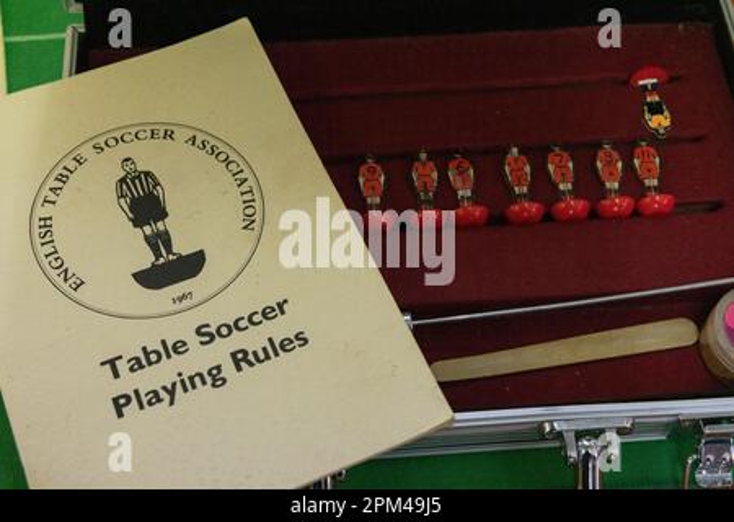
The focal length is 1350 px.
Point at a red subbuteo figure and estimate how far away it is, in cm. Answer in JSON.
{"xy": [521, 190], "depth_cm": 55.1}
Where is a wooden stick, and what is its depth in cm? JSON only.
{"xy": [571, 351], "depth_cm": 53.0}
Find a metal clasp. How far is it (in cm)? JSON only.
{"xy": [589, 446], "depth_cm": 50.4}
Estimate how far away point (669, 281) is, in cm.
53.7
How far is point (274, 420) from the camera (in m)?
0.47
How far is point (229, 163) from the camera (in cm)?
51.5
